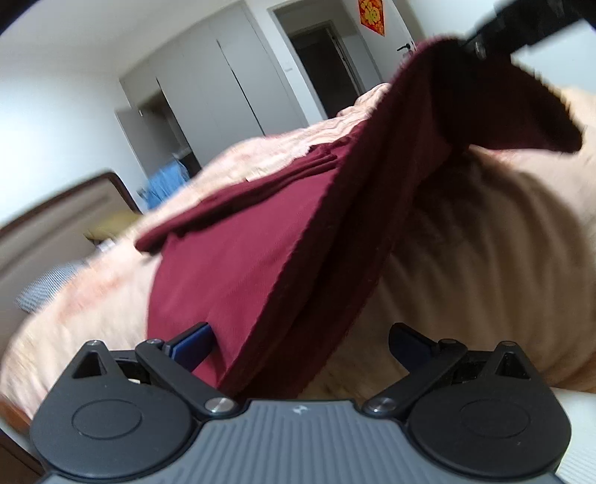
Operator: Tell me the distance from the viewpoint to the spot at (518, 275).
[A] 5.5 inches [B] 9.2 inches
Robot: A
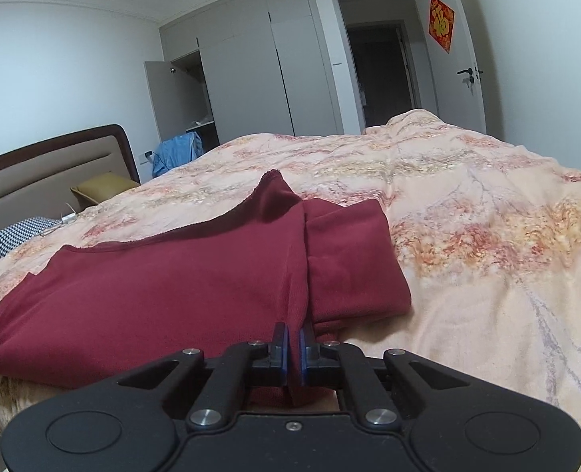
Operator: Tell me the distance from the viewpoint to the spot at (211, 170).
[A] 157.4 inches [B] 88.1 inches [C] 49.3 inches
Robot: C
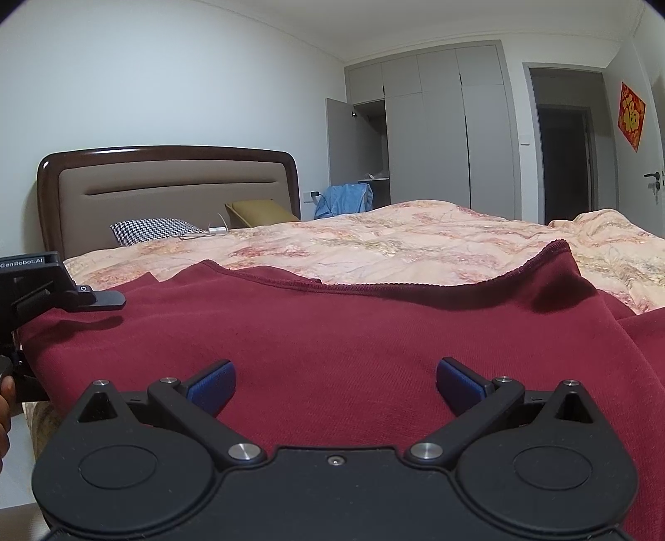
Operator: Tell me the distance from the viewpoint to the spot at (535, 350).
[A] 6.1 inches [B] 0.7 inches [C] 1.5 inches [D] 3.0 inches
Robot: A
